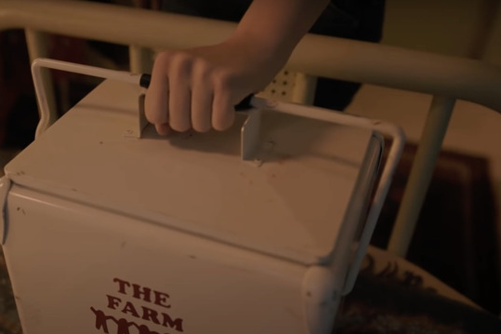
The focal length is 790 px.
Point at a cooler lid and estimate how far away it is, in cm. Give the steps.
Pixel: (204, 175)
Edges: (17, 155), (351, 194)
Size in the image = √((351 - 17)² + (194 - 155)²) = 336 px
Actual size ≈ 29.0 cm
Depth = focal length · actual size / size in the image = 790 · 29.0 / 336 = 68.2 cm
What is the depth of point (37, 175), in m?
0.68
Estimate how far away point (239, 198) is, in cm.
65.7
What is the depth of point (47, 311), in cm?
75.6
